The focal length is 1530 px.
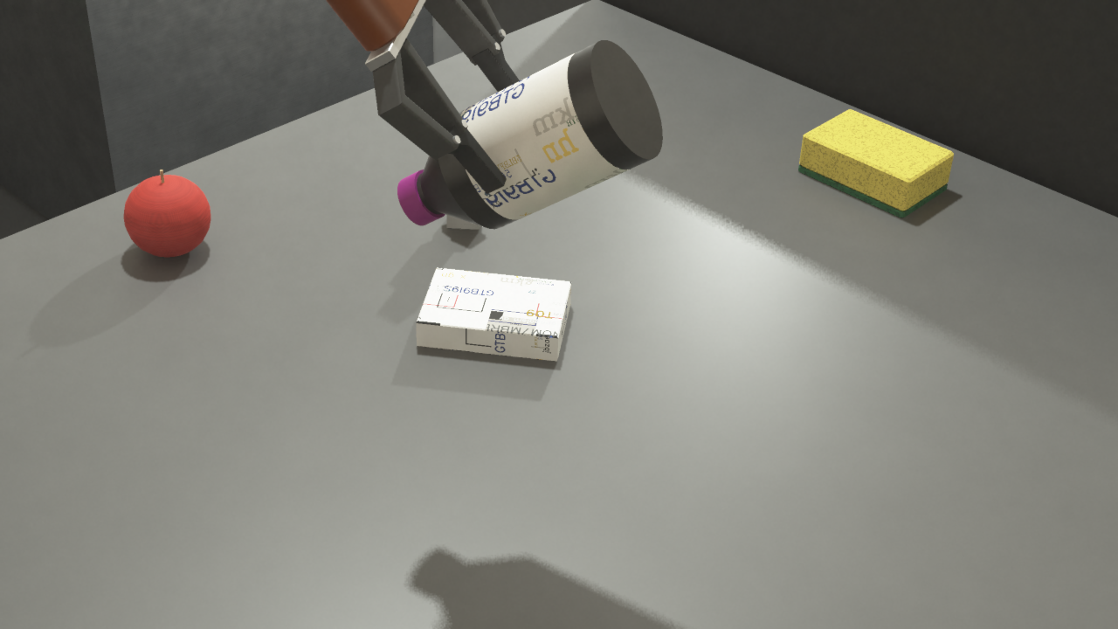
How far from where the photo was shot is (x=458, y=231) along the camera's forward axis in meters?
1.218

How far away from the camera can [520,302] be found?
110.3 cm

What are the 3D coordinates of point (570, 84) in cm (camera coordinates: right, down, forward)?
(0.6, -12.0, 79.8)

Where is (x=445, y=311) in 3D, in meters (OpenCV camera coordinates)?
(-0.082, -0.002, 1.091)

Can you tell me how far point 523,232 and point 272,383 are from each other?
263 millimetres

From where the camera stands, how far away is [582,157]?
80.6cm

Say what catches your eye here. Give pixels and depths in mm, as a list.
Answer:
- box [494, 314]: 1090 mm

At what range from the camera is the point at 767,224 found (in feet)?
4.078

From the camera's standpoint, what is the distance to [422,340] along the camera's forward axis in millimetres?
1088

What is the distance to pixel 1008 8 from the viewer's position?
1.280 m

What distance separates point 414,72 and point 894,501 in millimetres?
423

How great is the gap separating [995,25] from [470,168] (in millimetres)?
659

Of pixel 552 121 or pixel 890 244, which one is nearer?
pixel 552 121

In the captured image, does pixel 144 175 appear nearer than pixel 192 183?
No

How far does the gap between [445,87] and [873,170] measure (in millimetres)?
410

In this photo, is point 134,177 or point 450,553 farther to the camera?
point 134,177

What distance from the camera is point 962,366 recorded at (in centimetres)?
109.4

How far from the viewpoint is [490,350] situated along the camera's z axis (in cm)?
108.5
